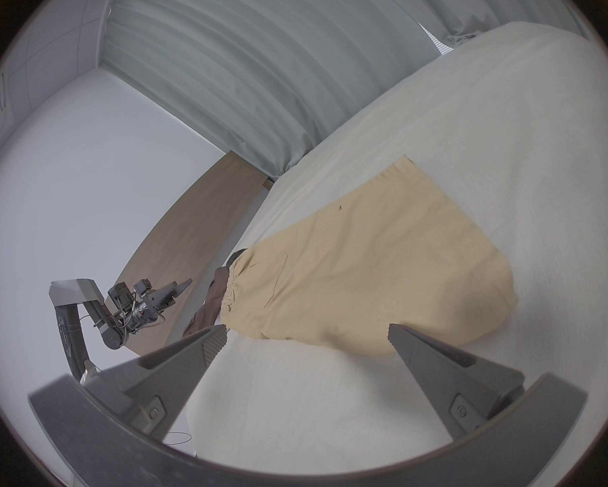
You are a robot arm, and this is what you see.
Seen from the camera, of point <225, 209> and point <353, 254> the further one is point <225, 209>.
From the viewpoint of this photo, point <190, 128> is 45.5 inches away.
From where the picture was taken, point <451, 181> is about 6.0 inches away.
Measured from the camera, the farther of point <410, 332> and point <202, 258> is point <202, 258>.
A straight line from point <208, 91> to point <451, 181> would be 59.5 inches long.
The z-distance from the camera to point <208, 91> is 35.1 inches.
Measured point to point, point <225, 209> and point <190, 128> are 34.0 inches apart.
